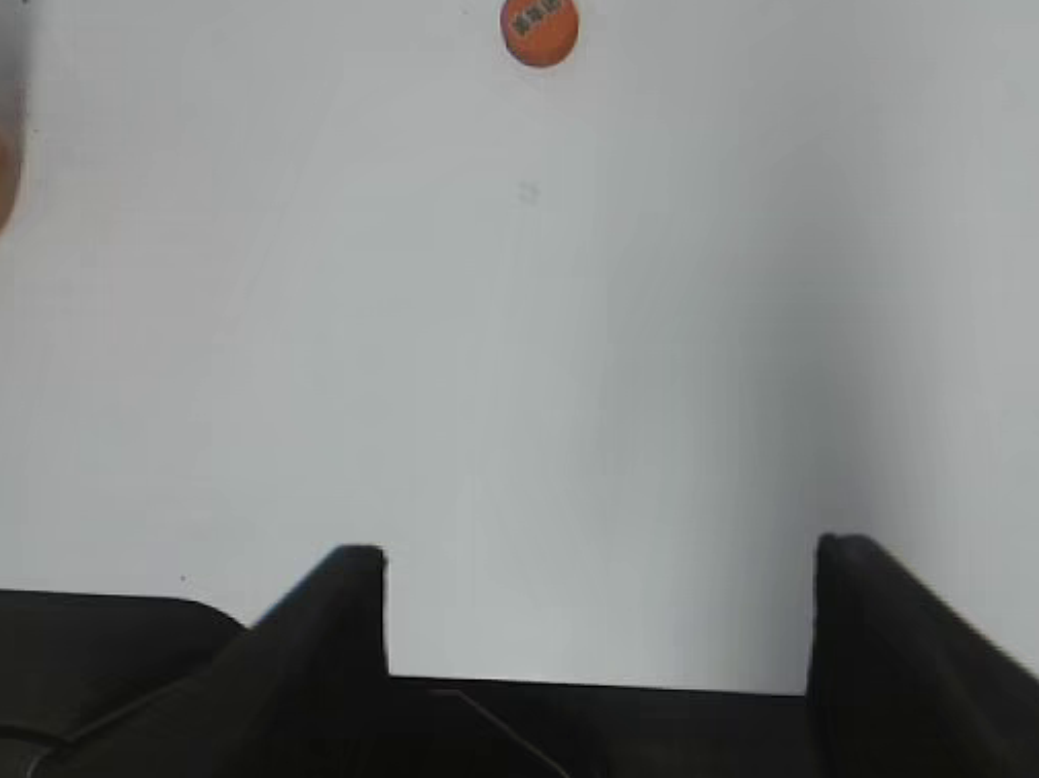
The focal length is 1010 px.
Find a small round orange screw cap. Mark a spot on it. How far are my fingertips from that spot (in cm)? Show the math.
Where the fingertips would meet: at (602, 616), depth ≈ 12.1 cm
Small round orange screw cap: at (540, 19), depth ≈ 37.0 cm
Ahead = object depth - fingertip depth = 37.0 - 12.1 = 24.9 cm
Right of the fingertips ≈ -2.5 cm
Down from the fingertips ≈ -16.6 cm
Straight-line distance = √(ahead² + right² + down²) = √(24.9² + (-2.5)² + (-16.6)²) = 30.0 cm
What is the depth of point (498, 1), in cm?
38.7
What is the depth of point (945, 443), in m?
0.369
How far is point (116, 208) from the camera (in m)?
0.390
